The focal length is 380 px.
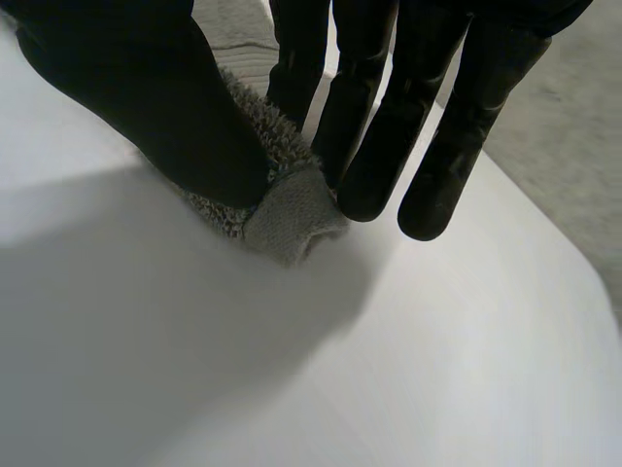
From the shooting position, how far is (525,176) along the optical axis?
1.813 feet

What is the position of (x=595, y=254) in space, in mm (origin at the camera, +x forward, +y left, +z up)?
(538, -408, -34)

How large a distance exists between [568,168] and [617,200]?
0.07 meters

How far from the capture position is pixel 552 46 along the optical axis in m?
0.49

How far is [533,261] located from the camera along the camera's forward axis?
0.47 meters

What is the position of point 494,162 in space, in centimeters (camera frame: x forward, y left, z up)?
(55.8, -27.4, 9.9)

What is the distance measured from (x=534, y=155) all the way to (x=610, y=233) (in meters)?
0.15

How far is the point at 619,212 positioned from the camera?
1.673 feet

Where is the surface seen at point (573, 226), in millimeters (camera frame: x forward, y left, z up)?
(541, -380, 6)

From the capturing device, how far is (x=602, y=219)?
0.52 metres

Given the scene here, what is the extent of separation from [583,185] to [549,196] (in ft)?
0.14

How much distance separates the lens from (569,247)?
0.54 metres

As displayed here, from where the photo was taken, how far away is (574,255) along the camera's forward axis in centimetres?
53.7

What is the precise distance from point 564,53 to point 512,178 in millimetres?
170

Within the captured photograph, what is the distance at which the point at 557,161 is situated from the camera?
0.53m

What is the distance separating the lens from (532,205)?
54.8 cm
